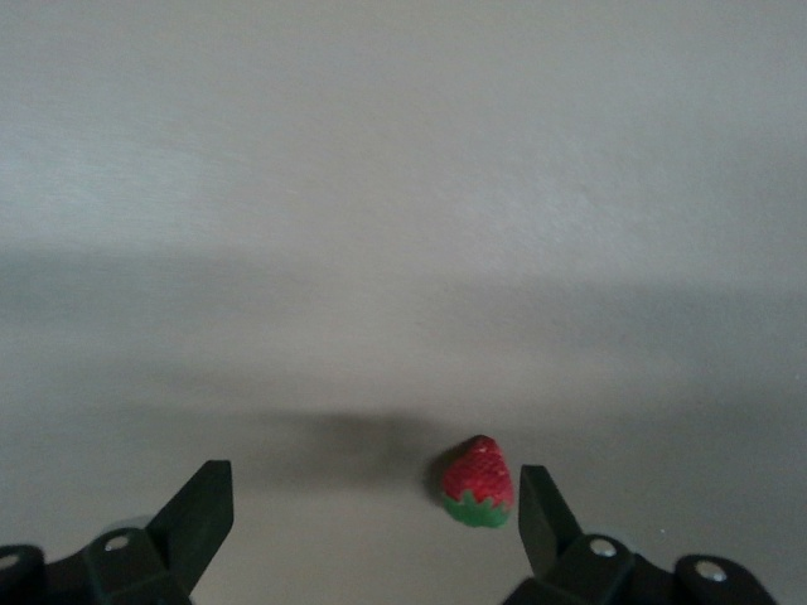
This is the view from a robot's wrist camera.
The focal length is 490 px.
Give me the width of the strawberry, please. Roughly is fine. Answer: 3 centimeters.
